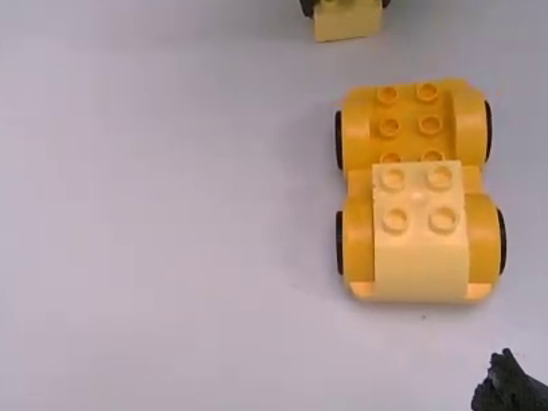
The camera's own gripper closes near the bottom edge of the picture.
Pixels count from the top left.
How far forward along the tool axis does the car sit relative to the gripper's fingertips? Answer in a sentence. The gripper's remaining advance to be level with the car is 4.1 inches.
If the end effector wanted to touch the yellow block, how should it shift along each of its own axes? Answer in a sentence. The gripper-frame move from the fingertips to the yellow block is 2.6 inches to the right, 2.0 inches up and 7.9 inches forward.
is the gripper right of the car
Return a boolean. False
